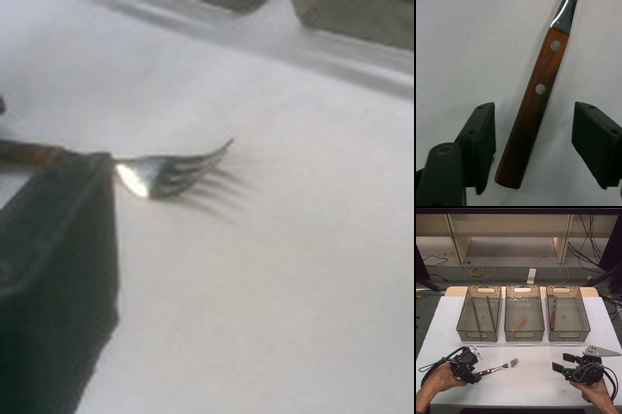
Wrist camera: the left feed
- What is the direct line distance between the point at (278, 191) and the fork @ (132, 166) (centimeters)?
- 7.9 centimeters.
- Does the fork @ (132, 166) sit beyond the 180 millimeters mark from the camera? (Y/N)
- Y.
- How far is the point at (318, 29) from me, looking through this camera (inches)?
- 12.7 inches.
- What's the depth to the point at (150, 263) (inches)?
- 10.7 inches.
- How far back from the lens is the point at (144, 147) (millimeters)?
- 320 millimeters.
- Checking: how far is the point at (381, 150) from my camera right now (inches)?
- 10.1 inches.
